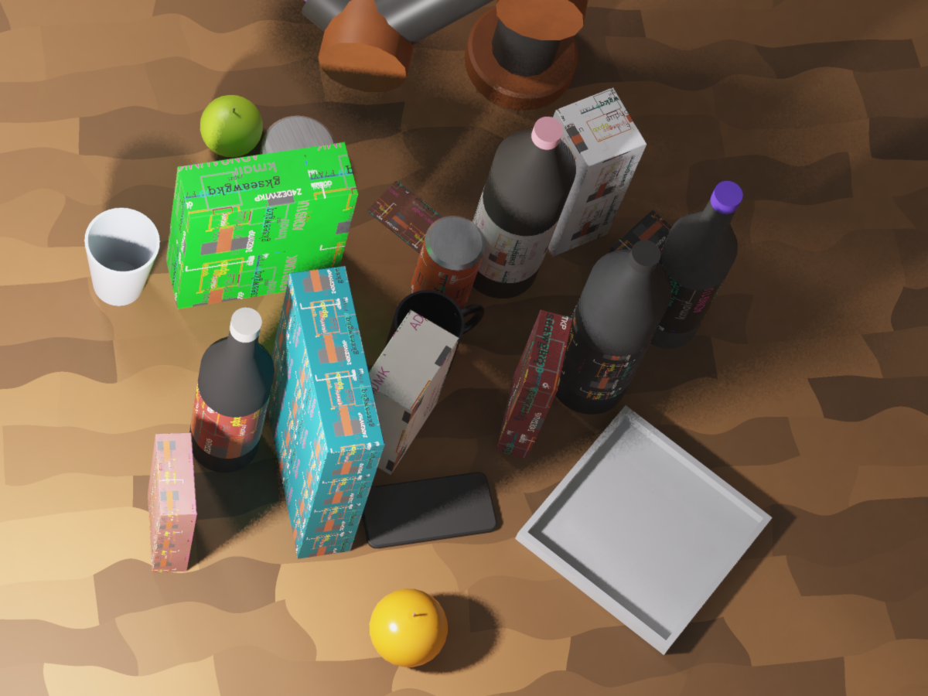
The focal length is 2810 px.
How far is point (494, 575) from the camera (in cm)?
301.2
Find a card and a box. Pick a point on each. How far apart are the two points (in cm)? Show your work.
Card: at (404, 214), depth ≈ 317.8 cm
Box: at (323, 412), depth ≈ 273.8 cm
Difference across the image ≈ 22.5 cm
Depth difference = 317.8 - 273.8 = 44.0 cm
Total distance = sqrt(difference across the image^2 + depth difference^2) = sqrt(22.5^2 + 44.0^2) = 49.4 cm
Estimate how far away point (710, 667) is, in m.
3.00
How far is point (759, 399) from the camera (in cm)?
314.9
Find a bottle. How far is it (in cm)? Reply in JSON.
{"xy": [697, 264], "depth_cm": 298.3}
